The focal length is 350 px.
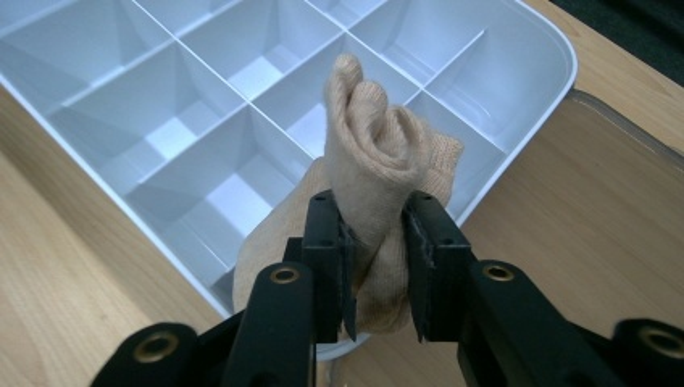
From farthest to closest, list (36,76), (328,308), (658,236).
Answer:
(658,236) > (36,76) > (328,308)

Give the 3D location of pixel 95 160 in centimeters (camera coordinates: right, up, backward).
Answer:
(-12.4, 1.7, -17.6)

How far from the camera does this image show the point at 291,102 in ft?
0.753

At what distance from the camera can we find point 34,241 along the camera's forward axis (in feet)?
0.680

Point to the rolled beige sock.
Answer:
(379, 162)

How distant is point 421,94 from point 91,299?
8.89 inches

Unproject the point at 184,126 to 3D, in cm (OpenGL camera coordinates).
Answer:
(-10.8, 4.6, -24.2)

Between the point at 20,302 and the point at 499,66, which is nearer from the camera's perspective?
the point at 20,302

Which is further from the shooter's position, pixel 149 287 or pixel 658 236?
pixel 658 236

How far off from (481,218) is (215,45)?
8.45 inches

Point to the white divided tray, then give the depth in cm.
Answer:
(526, 55), 22.8 cm

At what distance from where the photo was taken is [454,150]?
107 millimetres

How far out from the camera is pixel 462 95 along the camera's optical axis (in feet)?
0.902

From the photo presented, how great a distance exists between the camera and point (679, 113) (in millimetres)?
293

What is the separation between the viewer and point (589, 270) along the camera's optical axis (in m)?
0.233

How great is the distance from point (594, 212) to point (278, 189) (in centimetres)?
22.5

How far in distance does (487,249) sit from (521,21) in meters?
0.146

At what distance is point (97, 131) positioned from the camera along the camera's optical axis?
0.203 meters

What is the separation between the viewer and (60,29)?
0.211 m
